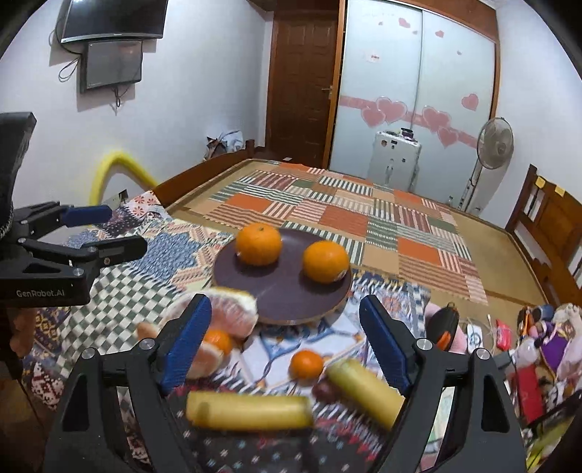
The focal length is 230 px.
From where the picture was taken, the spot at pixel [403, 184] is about 61.7 in away.
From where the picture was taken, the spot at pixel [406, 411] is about 1.7 in away.
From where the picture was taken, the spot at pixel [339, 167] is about 81.8 in away.
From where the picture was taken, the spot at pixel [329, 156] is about 80.6 in away.
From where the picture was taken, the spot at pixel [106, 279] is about 10.2 in away.
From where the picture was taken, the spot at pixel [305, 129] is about 99.4 in away.
